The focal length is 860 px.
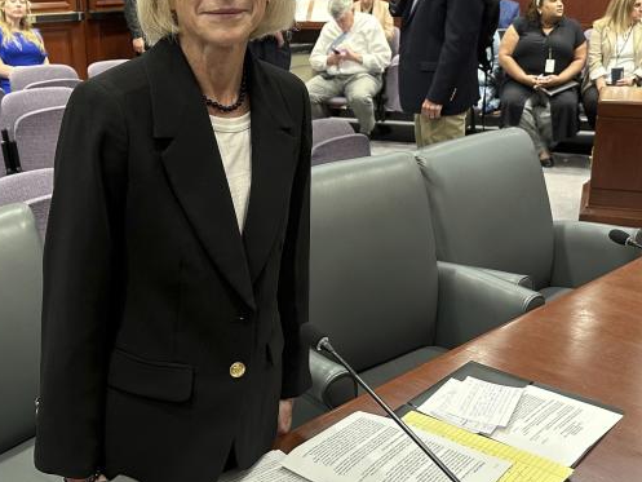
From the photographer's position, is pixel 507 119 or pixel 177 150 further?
pixel 507 119

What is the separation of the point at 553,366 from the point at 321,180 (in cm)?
82

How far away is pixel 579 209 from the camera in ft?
17.1

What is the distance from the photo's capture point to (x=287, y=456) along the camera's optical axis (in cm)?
130

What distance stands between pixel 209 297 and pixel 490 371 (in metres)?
0.67

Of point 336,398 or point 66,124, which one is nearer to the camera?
point 66,124

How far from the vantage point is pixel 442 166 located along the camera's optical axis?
2.57 meters

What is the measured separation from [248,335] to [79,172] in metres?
0.33

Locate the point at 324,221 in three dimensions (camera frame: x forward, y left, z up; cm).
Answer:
(219, -1, 5)

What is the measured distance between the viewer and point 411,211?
2398 millimetres

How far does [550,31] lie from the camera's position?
21.8 ft

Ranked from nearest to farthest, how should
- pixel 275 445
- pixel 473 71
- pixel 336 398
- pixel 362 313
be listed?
pixel 275 445
pixel 336 398
pixel 362 313
pixel 473 71

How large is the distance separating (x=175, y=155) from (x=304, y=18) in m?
7.39

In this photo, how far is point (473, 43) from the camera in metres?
3.99

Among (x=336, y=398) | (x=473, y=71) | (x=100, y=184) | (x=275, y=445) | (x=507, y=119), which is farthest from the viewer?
(x=507, y=119)

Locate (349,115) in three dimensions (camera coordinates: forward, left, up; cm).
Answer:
(737, -24, 107)

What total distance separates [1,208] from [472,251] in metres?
1.39

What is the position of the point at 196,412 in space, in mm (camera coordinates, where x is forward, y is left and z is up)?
(1191, 172, -236)

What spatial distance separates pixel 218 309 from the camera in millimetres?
1178

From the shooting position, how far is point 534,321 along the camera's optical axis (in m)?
1.89

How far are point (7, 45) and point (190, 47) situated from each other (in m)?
5.42

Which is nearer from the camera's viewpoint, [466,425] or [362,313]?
[466,425]

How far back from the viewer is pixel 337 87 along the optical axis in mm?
7020
